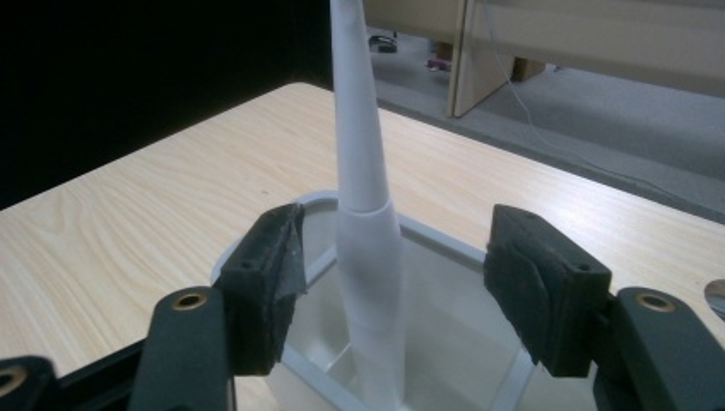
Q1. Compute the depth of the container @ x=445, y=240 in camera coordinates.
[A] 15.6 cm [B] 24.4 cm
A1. [A]

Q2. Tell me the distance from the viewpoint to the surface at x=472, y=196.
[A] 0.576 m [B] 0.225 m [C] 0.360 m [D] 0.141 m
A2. [C]

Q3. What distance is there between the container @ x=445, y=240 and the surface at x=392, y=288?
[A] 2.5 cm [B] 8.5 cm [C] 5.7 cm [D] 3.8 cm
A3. [D]

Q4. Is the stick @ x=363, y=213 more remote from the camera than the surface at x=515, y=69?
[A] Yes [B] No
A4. [B]

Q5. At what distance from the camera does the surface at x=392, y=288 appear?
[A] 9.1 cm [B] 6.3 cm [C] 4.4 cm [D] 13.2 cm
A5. [D]

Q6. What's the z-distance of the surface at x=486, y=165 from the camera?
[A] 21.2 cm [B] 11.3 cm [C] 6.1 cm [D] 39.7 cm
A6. [D]

